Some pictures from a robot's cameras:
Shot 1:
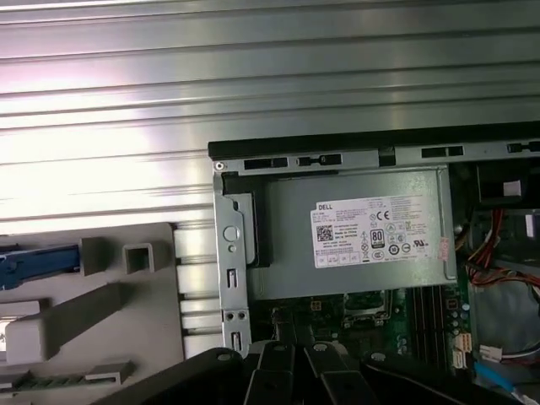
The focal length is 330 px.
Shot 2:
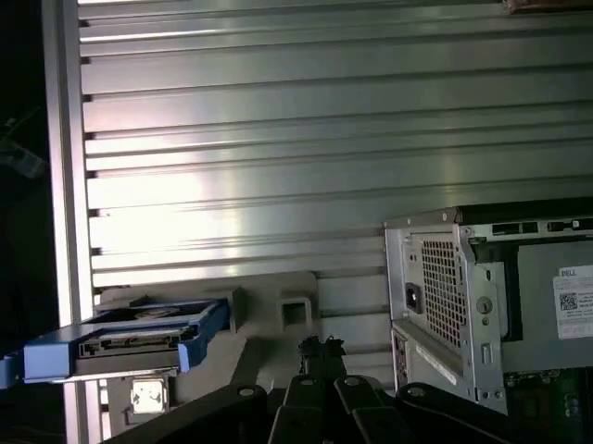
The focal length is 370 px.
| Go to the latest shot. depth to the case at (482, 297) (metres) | 0.203 |
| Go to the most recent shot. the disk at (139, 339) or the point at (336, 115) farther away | point at (336, 115) |
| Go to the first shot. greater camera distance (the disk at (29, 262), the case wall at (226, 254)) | disk |
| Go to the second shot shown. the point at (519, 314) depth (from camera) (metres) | 0.210 |
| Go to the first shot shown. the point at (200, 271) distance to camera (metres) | 0.370 |
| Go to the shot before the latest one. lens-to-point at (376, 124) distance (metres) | 0.379 |
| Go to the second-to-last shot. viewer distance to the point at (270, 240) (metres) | 0.214 |
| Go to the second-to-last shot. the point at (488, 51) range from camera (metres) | 0.383 |
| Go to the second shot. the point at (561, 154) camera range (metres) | 0.383 |
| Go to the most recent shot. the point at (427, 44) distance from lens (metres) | 0.382 |
